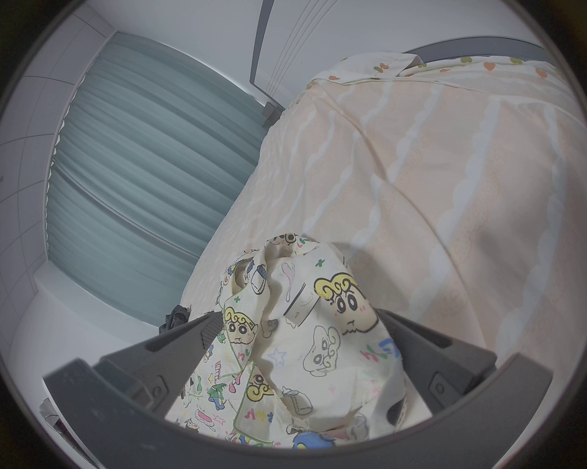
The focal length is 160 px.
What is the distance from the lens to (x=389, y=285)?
0.351ft

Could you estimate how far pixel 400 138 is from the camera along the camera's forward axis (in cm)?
13.7

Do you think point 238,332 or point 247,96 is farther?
point 247,96

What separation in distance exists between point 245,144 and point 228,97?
0.498 metres

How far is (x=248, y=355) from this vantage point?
0.507 feet

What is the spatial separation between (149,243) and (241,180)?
1255mm

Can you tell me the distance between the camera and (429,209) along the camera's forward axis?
101mm

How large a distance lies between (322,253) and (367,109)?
222 mm

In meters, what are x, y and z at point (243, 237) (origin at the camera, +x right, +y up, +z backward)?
(-0.140, -0.007, -0.435)

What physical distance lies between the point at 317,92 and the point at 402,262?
1.193 feet

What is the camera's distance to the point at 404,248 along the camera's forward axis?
0.104m

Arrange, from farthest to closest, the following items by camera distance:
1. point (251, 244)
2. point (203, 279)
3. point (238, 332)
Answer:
point (203, 279) > point (251, 244) > point (238, 332)

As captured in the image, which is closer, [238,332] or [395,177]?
[395,177]

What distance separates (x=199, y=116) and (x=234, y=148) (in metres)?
0.458

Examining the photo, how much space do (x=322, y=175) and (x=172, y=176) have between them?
64.37 inches

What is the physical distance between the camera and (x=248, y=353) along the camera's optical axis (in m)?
0.155

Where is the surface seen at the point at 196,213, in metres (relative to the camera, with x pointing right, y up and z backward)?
(-0.995, 0.217, -1.463)

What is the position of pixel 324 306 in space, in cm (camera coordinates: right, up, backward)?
(2.4, -5.5, -11.5)

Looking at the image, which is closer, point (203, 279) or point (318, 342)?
point (318, 342)

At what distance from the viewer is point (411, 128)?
12.7 cm

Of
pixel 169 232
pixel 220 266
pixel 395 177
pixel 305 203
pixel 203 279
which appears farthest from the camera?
pixel 169 232

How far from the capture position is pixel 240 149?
1366mm

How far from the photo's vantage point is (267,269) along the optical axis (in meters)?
0.189
